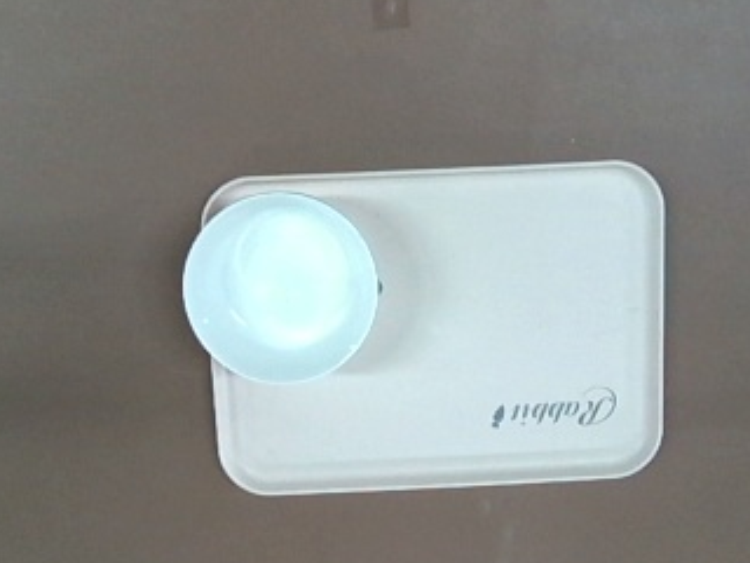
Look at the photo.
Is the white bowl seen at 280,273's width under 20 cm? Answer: Yep
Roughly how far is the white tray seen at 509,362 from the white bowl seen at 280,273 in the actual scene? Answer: The vector from the white tray seen at 509,362 to the white bowl seen at 280,273 has a length of 16.9 cm.
